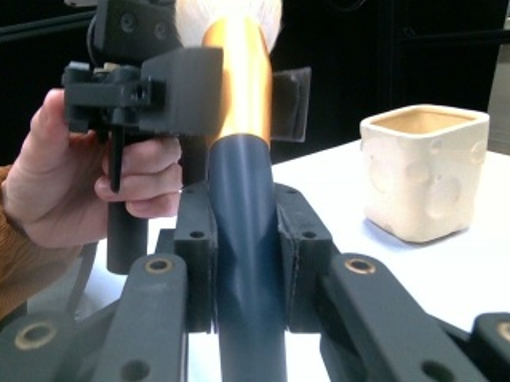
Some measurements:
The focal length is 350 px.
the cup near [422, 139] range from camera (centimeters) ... 27.6
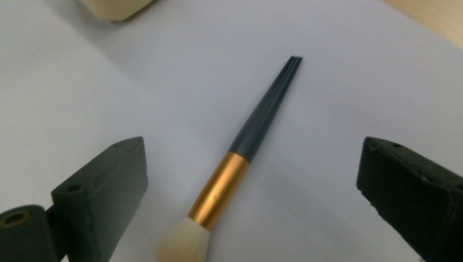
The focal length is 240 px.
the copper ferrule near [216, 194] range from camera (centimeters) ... 13.7
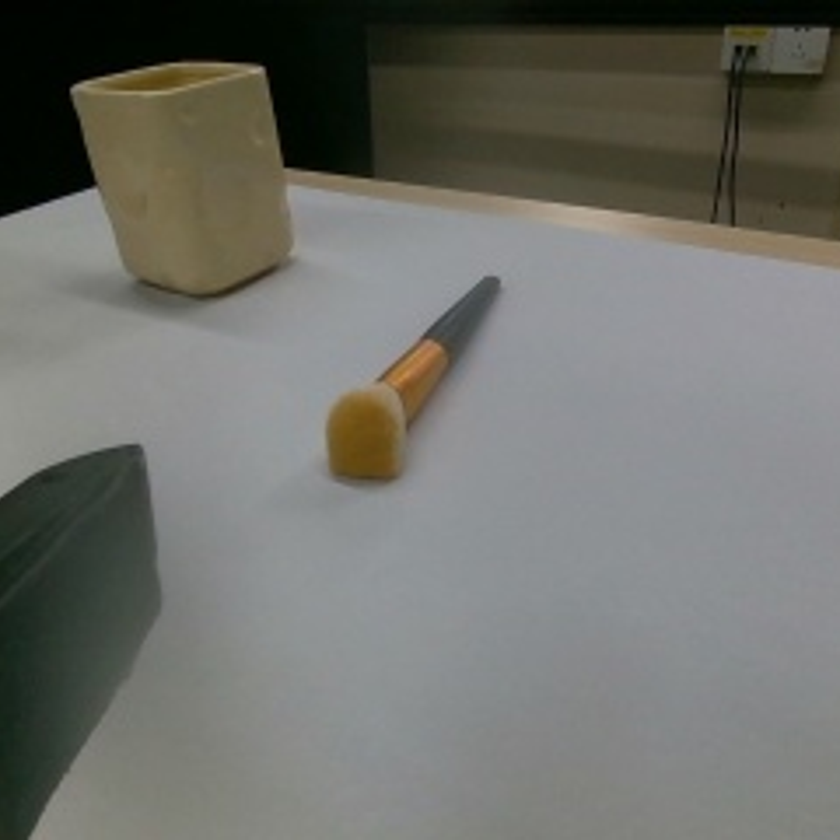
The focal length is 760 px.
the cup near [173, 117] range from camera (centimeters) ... 36.4
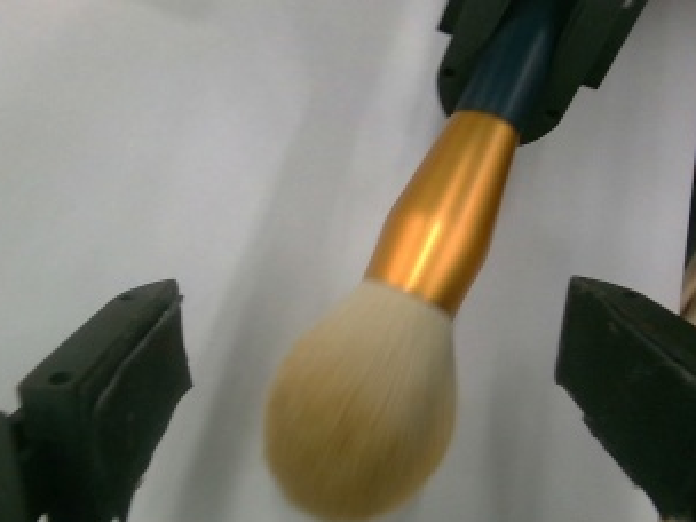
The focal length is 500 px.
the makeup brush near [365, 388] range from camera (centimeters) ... 9.6
